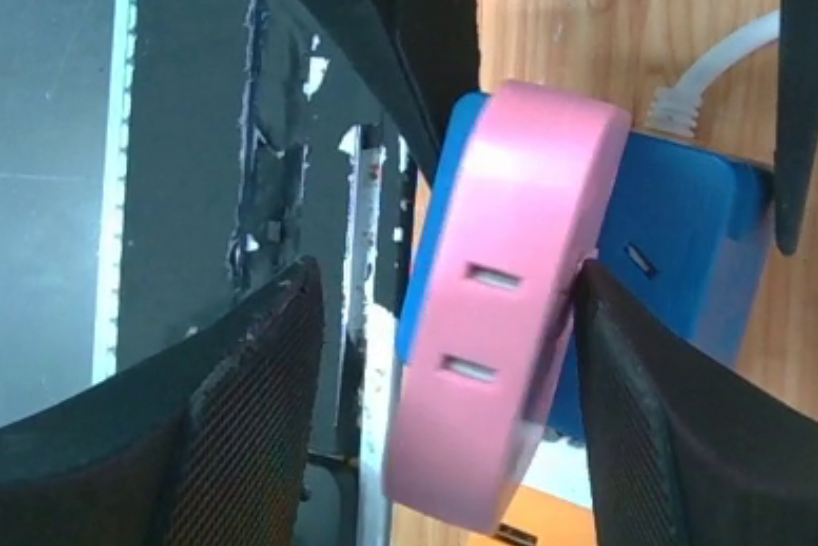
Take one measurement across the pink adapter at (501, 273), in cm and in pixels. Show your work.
Actual span ≈ 5.8 cm
Endpoints: (433, 516), (553, 92)
Span in the image = √((553 - 433)² + (516 - 92)²) = 441 px
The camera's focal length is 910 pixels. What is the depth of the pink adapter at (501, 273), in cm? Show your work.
Depth = focal length · actual span / span in the image = 910 · 5.8 / 441 = 12.0 cm
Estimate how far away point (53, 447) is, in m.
0.074
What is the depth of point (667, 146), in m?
0.164
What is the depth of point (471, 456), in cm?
11.6
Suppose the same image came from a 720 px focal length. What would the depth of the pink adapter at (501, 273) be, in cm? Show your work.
Depth = focal length · actual span / span in the image = 720 · 5.8 / 441 = 9.5 cm
